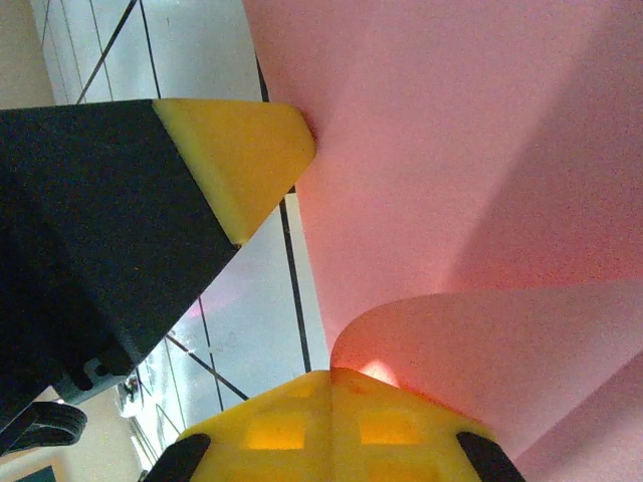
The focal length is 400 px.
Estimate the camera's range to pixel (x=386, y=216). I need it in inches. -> approximately 3.7 inches
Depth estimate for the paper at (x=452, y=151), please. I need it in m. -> approximately 0.077 meters
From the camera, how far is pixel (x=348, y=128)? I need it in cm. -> approximately 9.8 centimeters
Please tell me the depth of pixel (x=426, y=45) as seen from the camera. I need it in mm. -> approximately 76 millimeters
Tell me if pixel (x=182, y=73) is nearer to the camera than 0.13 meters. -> no
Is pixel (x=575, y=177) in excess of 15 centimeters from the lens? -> no
